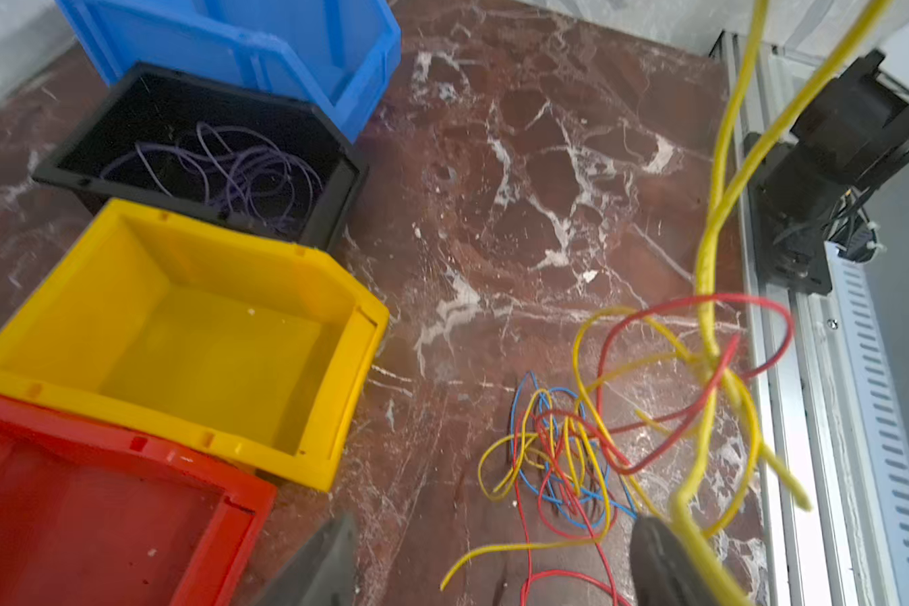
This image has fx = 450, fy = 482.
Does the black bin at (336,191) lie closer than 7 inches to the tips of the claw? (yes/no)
no

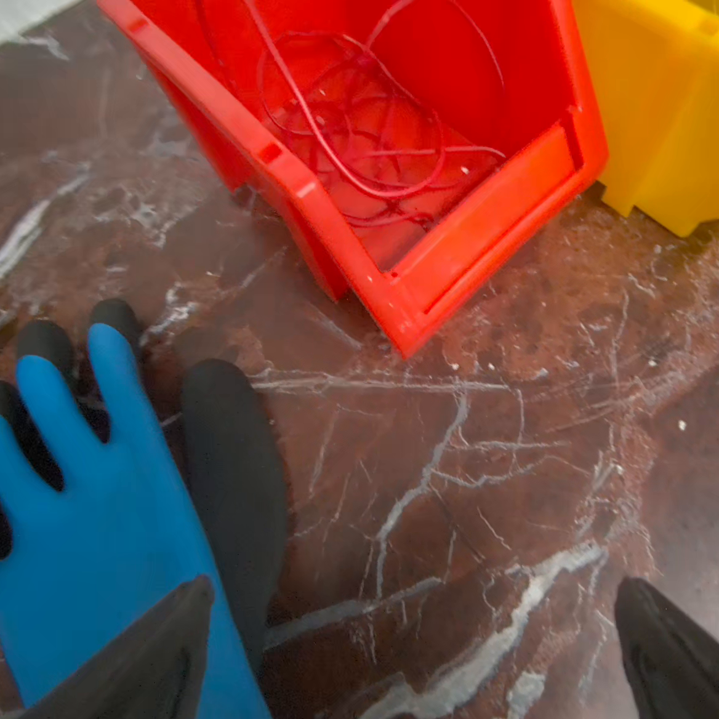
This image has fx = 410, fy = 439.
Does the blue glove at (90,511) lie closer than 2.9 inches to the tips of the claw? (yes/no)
no

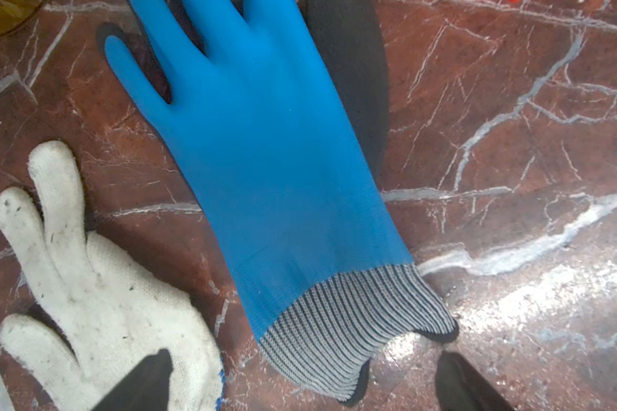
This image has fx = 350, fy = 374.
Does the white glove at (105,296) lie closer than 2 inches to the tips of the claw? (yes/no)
no

